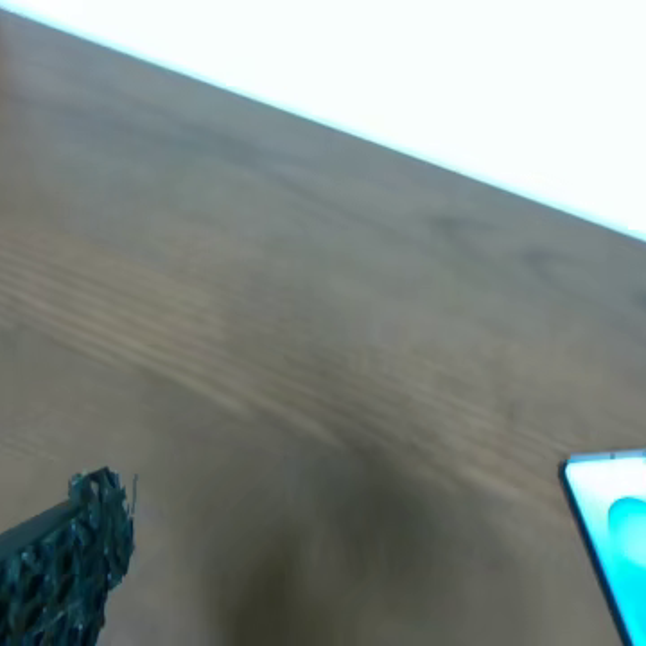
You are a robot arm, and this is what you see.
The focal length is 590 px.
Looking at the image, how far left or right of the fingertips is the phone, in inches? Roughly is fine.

5 inches right.

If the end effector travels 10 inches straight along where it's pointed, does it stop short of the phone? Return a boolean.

False

